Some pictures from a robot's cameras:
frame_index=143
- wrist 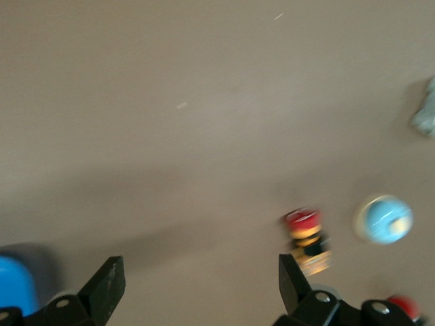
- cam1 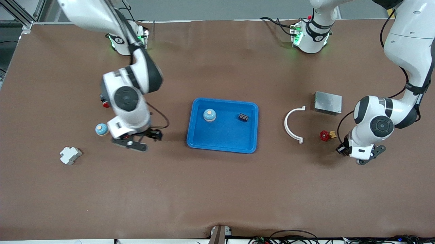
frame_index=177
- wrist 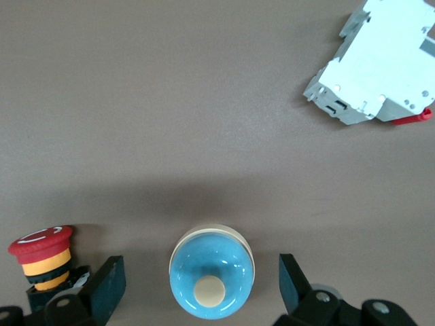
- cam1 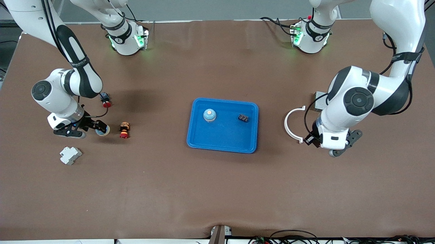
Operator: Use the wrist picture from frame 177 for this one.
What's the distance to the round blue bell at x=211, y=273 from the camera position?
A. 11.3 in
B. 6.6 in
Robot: B
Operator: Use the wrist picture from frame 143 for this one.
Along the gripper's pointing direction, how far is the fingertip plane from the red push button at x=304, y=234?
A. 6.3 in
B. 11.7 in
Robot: A
